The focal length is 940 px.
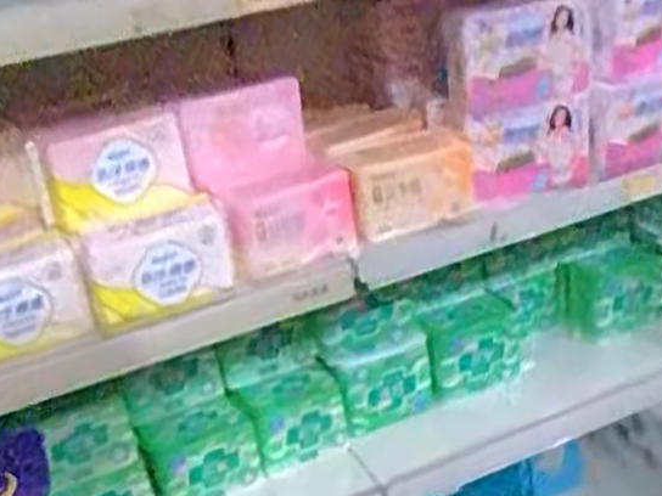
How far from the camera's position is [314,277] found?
1.060 meters

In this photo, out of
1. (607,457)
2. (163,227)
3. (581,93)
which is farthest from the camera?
(607,457)

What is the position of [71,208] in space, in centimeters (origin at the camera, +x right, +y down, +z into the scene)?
(-27.4, -4.2, 99.8)

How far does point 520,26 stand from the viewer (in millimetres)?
1054

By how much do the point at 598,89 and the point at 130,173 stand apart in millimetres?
594

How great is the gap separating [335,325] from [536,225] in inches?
12.41

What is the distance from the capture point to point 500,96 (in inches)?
43.52

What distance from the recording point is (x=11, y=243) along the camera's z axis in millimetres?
1015

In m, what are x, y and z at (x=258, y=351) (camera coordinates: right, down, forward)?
(-0.100, 0.144, 1.303)

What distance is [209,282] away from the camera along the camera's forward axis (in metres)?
1.009

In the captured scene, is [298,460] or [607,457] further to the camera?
[607,457]

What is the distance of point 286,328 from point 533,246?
40.9 centimetres

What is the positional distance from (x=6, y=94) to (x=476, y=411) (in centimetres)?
79.0

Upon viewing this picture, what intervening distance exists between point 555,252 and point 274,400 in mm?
500

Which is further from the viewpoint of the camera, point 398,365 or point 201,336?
point 398,365

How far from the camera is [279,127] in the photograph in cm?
106.2

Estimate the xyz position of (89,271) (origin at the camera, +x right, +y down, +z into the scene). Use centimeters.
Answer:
(-25.1, 2.5, 98.3)

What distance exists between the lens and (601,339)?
154.3 centimetres

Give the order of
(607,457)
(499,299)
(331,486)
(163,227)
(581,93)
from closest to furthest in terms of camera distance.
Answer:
(163,227)
(581,93)
(331,486)
(499,299)
(607,457)

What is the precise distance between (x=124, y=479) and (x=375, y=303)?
40.0cm

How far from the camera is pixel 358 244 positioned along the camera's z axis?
3.603 feet

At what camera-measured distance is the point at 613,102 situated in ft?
3.885

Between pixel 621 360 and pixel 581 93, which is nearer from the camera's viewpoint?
pixel 581 93
